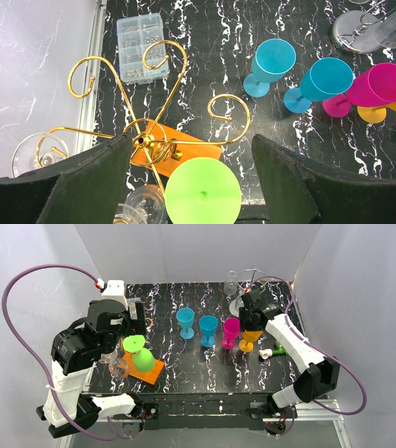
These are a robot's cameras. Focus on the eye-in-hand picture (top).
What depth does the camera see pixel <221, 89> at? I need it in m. 0.583 m, roughly.
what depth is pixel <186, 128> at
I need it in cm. 56.3 cm, roughly.
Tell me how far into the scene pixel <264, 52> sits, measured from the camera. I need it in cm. It's about 46.0 cm away.
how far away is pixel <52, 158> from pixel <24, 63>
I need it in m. Just about 0.325 m.
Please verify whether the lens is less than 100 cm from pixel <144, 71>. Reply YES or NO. YES
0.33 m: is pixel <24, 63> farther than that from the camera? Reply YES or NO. YES
